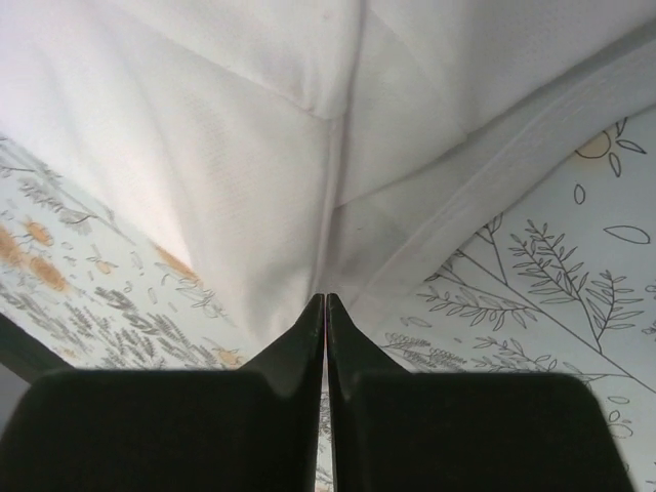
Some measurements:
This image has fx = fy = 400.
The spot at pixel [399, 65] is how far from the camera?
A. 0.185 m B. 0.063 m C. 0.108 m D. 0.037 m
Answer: C
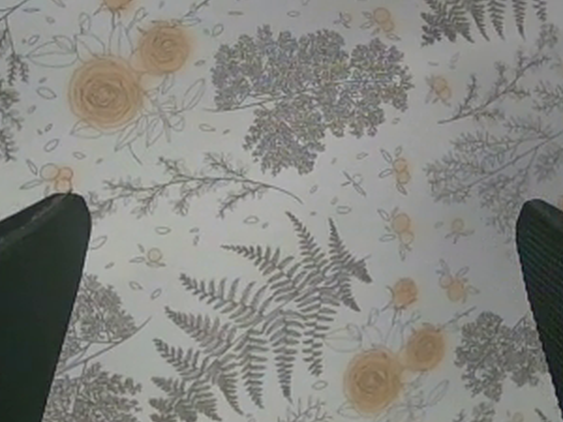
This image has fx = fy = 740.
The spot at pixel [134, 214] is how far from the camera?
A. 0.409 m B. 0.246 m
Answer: A
